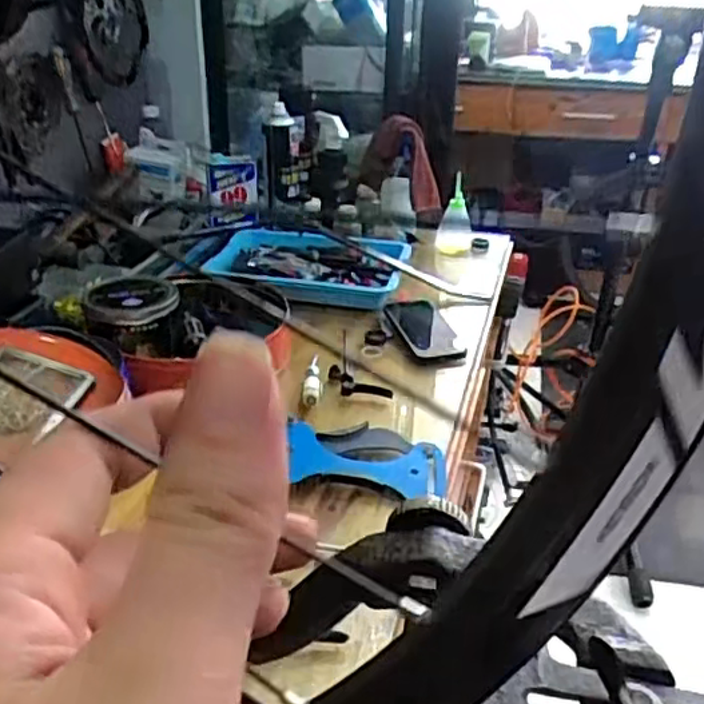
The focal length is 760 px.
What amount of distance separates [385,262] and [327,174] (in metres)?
0.268

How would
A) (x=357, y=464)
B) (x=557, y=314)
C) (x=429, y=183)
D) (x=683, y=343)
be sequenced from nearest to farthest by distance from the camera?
(x=683, y=343) < (x=357, y=464) < (x=429, y=183) < (x=557, y=314)

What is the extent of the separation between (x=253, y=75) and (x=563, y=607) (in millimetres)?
1456

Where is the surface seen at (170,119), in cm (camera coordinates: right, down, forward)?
(-33.7, -43.1, 141.6)

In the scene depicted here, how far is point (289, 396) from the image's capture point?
109.1cm

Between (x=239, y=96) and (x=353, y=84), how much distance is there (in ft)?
0.730

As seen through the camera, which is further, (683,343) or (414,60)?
(414,60)

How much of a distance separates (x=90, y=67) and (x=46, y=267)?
0.389 m

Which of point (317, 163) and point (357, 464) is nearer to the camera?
point (357, 464)

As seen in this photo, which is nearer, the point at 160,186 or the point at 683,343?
the point at 683,343

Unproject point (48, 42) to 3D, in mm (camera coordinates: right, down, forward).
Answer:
(-476, -486, 1196)

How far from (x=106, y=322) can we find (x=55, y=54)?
0.520m

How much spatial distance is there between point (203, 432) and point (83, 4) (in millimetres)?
1335

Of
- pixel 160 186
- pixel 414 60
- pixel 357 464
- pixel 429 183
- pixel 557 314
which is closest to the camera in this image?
pixel 357 464

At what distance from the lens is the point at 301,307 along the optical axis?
117.3 centimetres

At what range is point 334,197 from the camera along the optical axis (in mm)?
1437

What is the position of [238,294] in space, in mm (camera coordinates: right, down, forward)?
(-173, -87, 1158)

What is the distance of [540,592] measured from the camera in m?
0.156

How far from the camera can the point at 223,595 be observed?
10.8 centimetres

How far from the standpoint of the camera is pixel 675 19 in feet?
6.855

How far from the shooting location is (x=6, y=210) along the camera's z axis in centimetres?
114.3

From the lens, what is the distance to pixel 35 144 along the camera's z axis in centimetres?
117.8

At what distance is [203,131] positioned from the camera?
4.891ft
